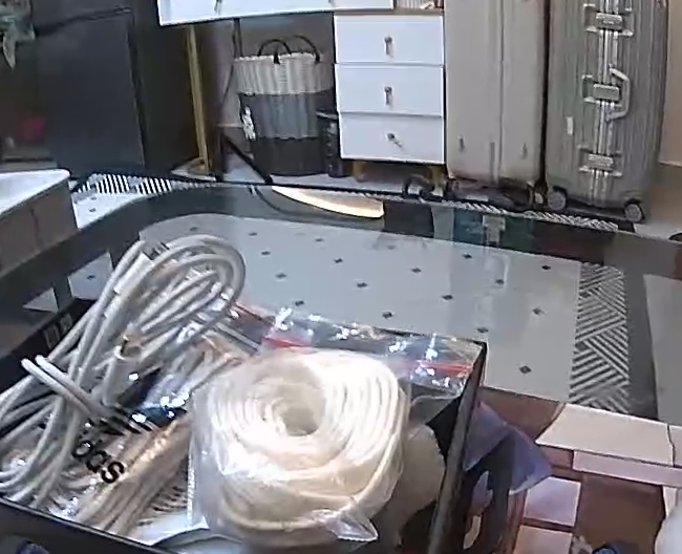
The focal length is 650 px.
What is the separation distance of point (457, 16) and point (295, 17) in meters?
0.663

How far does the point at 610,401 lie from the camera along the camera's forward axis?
1.254 ft

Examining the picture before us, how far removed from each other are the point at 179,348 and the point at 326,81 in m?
2.185

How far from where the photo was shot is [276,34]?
2361 mm

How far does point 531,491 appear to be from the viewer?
0.271 m

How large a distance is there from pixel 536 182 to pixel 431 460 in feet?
6.362

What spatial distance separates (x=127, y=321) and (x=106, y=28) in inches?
97.03

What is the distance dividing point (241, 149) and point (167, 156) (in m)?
0.308

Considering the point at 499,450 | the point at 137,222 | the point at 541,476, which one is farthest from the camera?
the point at 137,222

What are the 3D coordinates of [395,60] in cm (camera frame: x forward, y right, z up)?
(205.3, 18.0, 72.3)

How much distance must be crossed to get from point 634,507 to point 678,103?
235.0 cm

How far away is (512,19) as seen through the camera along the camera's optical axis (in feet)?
6.025

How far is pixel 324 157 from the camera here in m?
2.391

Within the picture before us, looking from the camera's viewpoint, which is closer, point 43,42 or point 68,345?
point 68,345

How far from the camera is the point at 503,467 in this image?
216 millimetres

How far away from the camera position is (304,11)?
209.1cm

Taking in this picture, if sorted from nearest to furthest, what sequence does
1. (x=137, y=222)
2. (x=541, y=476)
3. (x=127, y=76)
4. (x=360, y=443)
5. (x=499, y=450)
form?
(x=360, y=443), (x=499, y=450), (x=541, y=476), (x=137, y=222), (x=127, y=76)

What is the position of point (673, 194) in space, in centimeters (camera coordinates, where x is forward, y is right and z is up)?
(219.1, 124.5, 34.3)

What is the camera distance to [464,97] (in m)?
1.973

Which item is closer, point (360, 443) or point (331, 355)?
point (360, 443)

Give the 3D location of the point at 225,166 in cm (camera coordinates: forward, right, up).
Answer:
(258.2, -46.7, 45.8)

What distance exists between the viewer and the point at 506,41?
1.870 metres

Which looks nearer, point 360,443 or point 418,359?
point 360,443
